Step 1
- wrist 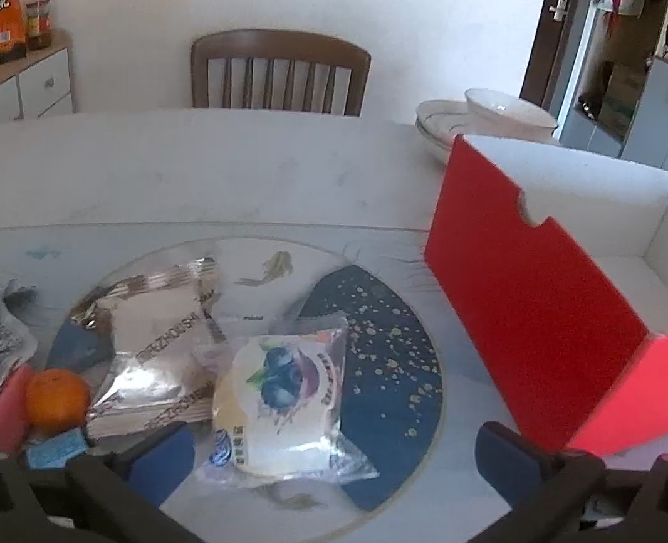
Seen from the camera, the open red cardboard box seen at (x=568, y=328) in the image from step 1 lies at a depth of 8.2 in.
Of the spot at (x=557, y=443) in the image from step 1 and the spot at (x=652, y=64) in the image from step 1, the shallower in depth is the spot at (x=557, y=443) in the image from step 1.
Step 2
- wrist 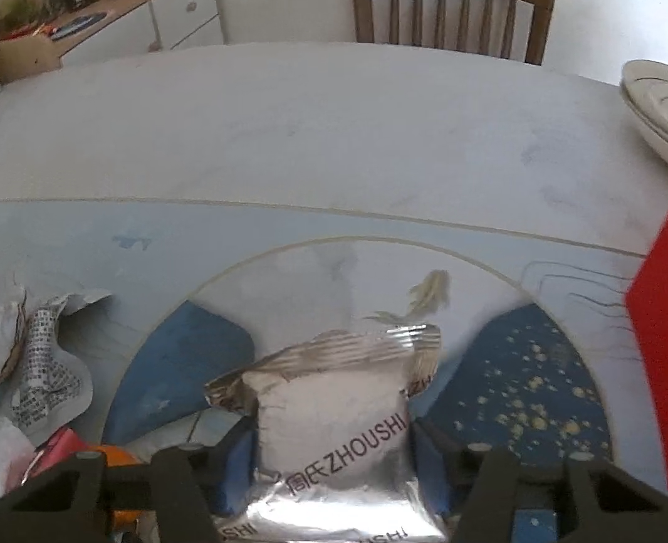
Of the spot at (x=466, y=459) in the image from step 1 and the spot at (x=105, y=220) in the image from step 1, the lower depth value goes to the spot at (x=466, y=459) in the image from step 1.
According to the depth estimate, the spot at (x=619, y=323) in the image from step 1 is 6.9 in from the camera.
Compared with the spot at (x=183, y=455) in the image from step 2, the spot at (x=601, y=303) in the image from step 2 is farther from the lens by 5.9 in.
